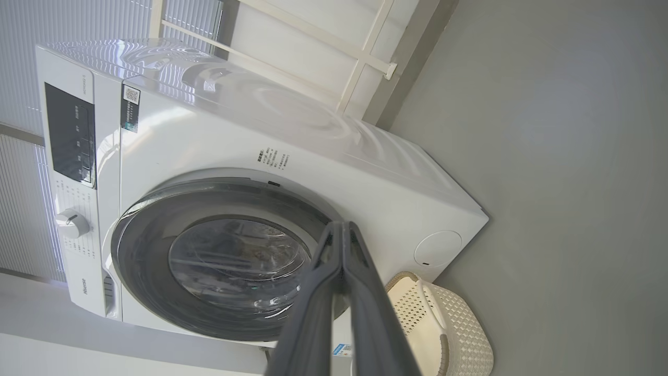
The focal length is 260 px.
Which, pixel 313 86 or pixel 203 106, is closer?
pixel 203 106

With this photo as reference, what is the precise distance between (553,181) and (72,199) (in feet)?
2.62

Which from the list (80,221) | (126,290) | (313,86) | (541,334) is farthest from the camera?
(313,86)

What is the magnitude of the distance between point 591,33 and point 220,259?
0.80 m

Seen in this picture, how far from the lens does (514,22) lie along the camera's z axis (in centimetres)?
60.4

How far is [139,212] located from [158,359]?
1.43 metres

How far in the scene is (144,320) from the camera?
55.9 cm

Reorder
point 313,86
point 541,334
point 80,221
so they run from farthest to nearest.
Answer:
point 313,86 > point 80,221 > point 541,334

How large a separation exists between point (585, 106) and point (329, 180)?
42.3cm

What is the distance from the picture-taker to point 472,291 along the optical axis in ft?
1.60

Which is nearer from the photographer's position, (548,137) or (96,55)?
(96,55)

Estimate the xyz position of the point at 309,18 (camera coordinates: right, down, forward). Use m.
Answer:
(-0.107, -0.666, 0.983)

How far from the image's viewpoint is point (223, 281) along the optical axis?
1.804 ft

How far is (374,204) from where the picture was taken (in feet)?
1.47

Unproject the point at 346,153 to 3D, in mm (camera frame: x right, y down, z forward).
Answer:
(19, -61, 448)

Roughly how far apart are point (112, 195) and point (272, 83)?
1.391 ft

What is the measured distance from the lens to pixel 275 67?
41.32 inches

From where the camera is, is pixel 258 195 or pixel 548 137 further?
pixel 548 137

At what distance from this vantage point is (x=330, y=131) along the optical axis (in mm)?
518

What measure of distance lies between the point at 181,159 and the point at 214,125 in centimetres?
7.9

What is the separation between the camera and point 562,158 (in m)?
0.40

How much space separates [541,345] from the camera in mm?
343

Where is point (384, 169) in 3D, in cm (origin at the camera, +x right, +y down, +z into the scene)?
(8.7, -3.3, 46.1)
